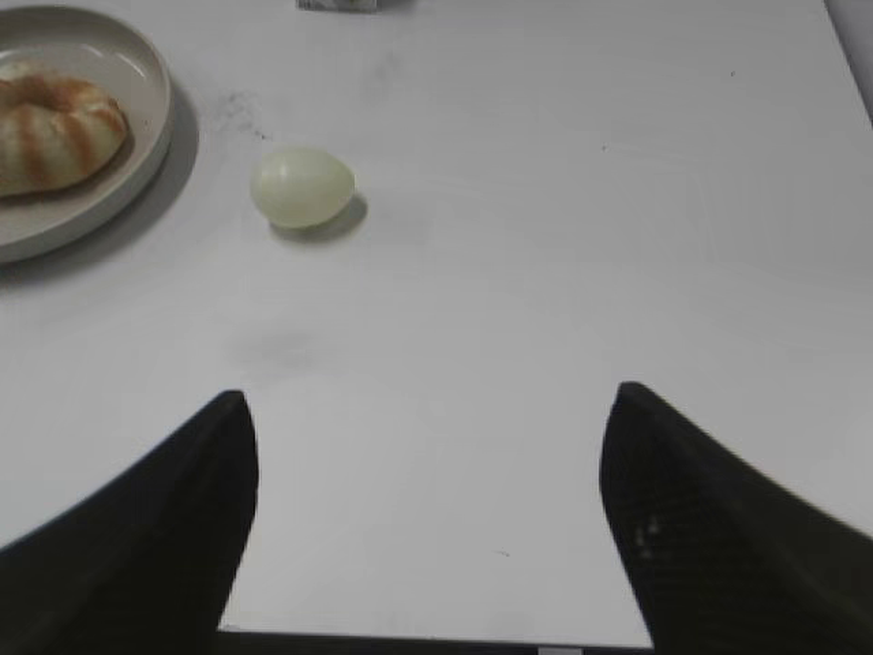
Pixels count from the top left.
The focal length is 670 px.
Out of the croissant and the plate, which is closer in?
croissant
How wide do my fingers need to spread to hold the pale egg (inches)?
2.3
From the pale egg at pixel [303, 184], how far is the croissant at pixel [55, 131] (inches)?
6.0
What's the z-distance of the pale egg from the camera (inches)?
14.9
